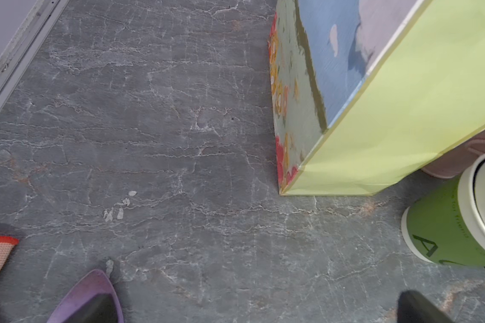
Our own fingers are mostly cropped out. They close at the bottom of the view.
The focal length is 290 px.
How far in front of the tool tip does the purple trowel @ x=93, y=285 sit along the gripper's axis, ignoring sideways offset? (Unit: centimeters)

Roughly 11.0 centimeters.

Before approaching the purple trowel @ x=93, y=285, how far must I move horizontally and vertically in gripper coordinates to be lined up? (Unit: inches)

5.2 inches left; 4.7 inches down.

